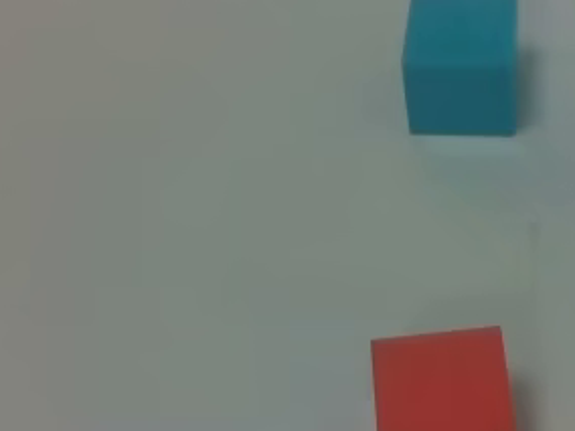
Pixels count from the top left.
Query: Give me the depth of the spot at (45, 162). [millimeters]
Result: 492mm.
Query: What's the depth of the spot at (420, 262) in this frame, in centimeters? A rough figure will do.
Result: 44cm.
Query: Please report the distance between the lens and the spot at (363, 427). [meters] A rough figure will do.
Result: 0.40m.
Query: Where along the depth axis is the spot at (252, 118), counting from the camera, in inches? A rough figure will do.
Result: 19in.
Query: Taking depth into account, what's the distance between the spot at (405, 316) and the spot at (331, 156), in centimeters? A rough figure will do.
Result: 8cm.
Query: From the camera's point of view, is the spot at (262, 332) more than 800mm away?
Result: Nope.
